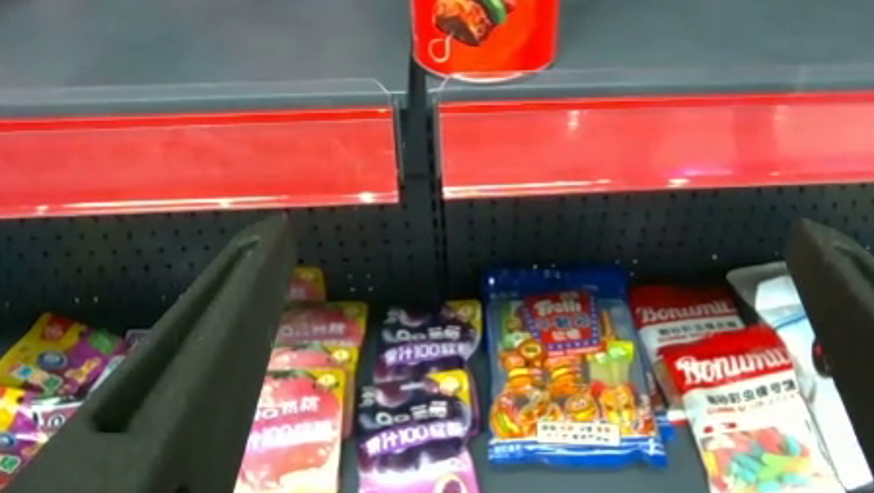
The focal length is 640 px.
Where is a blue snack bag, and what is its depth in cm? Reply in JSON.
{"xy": [573, 419], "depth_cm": 58.7}
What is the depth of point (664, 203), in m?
0.698
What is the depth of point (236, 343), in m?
0.094
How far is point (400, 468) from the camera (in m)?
0.566
